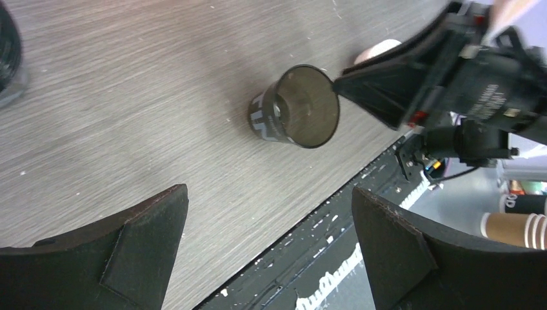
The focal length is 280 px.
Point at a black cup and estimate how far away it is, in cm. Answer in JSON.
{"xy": [295, 109], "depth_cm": 35.7}
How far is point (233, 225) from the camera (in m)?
0.35
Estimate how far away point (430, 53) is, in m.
0.21
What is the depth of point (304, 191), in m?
0.41
